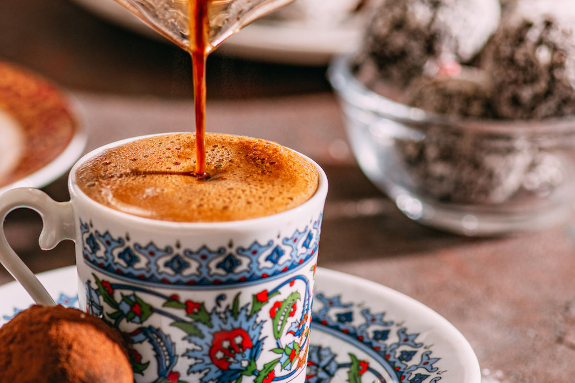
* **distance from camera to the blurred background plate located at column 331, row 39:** 0.55 m
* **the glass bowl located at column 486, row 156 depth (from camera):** 0.47 m
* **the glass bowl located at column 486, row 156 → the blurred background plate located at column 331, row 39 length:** 0.10 m
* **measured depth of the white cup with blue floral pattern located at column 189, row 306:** 0.37 m
